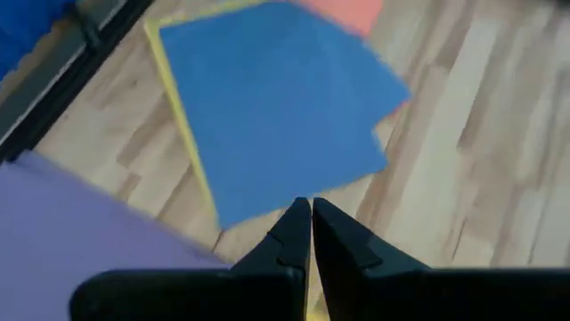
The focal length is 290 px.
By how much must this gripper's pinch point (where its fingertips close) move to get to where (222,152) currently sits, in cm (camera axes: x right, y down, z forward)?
(-9.5, -3.3, 27.0)

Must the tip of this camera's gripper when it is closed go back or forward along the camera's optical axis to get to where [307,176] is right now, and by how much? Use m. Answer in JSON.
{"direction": "forward", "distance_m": 0.268}

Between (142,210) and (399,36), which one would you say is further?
(399,36)

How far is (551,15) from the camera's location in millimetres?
480

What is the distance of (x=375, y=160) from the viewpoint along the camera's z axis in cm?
38.9

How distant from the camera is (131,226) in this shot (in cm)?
34.6

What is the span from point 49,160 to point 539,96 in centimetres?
69.7

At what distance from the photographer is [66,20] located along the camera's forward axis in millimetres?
396

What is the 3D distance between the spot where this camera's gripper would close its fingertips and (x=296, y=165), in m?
0.27

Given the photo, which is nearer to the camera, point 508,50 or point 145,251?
point 145,251

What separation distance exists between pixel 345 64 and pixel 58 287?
45.9cm

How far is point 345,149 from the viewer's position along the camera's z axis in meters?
0.39

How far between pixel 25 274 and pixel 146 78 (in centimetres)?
27.5

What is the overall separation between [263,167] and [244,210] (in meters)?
0.06

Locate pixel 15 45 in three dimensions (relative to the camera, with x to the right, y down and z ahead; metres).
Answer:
(-0.336, -0.145, 0.354)

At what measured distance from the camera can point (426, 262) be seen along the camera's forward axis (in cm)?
35.8

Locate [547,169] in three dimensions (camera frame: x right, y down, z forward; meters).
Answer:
(0.367, 0.009, 0.403)

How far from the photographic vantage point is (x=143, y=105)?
39.1 centimetres

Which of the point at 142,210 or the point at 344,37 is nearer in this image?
the point at 142,210

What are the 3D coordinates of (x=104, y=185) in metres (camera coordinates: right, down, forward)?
(-0.229, 0.028, 0.359)

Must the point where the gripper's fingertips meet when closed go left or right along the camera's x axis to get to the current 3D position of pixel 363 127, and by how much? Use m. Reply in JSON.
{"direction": "right", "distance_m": 0.096}

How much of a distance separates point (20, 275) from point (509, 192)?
615mm

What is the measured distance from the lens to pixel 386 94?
418 mm

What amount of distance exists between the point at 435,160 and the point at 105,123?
1.475 ft

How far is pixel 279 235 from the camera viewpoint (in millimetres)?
72
